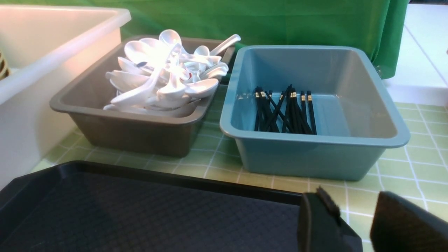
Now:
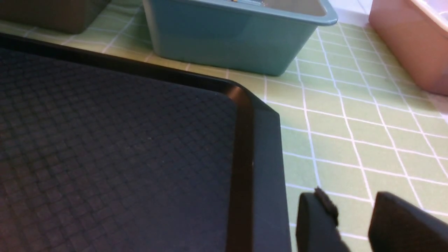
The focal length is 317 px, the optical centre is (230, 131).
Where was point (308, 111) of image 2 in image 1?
hidden
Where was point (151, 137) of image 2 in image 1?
out of view
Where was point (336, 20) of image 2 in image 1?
[408, 138]
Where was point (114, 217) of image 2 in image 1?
out of view
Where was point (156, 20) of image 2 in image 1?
[245, 150]
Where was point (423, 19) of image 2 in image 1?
out of view
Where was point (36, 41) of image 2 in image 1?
[157, 173]
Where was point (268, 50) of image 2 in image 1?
[345, 163]
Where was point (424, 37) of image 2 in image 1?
out of view
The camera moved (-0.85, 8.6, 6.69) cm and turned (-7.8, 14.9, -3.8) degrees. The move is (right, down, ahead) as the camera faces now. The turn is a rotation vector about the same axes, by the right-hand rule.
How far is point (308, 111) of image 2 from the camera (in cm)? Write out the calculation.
Match in image 1: hidden, so can't triangulate
Depth by eye ≈ 37.2 cm
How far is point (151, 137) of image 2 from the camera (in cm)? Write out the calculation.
Match in image 1: out of view, so can't triangulate
Depth by eye ≈ 28.7 cm
